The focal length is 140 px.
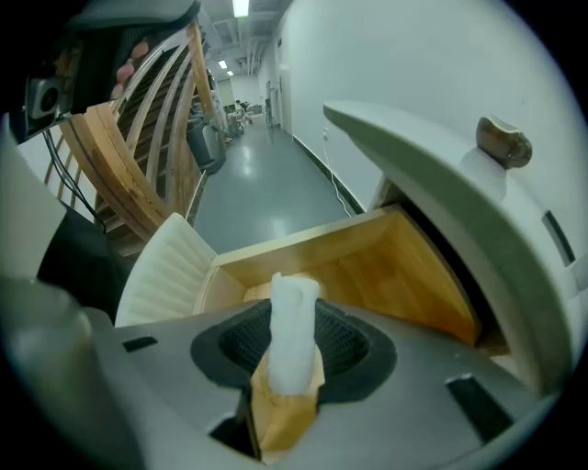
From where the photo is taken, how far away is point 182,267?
115mm

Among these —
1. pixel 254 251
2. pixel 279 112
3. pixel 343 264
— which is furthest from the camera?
pixel 279 112

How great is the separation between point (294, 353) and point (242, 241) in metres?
0.906

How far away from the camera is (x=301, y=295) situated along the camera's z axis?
0.094m

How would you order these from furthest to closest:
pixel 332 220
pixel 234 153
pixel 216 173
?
pixel 234 153, pixel 216 173, pixel 332 220

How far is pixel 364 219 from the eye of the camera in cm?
17.8

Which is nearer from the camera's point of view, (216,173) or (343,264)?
(343,264)

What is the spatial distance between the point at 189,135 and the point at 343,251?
5.900ft

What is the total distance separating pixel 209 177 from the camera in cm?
147.9

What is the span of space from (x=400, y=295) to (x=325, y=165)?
137.3 cm

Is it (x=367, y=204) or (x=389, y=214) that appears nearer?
(x=389, y=214)

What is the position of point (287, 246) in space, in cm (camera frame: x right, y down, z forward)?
(-0.8, 1.5, 16.4)

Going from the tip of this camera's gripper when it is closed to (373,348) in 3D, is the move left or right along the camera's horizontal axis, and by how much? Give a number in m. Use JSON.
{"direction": "right", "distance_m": 0.039}

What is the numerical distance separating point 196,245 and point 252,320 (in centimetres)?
10.6

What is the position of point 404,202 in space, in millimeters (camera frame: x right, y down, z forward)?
(183, -52, 189)

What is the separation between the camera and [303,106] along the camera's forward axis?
135.4 cm

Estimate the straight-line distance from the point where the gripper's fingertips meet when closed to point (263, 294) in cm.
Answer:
13.3

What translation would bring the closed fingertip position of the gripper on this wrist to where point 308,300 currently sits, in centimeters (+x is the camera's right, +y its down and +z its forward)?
(1.8, -0.5, -1.3)

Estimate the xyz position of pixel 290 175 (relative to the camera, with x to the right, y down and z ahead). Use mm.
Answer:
(-27, -611, 1395)

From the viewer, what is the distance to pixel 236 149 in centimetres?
199.9

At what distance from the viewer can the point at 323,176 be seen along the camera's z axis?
1358 mm

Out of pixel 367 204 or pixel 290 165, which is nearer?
pixel 367 204

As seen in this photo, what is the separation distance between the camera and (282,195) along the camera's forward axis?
119.9 cm

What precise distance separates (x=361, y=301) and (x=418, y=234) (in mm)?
136

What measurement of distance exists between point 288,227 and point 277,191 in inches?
17.39

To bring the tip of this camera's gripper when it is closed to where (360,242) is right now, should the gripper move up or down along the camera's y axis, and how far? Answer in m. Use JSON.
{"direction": "up", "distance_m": 0.038}

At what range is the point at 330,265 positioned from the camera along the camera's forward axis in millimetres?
240
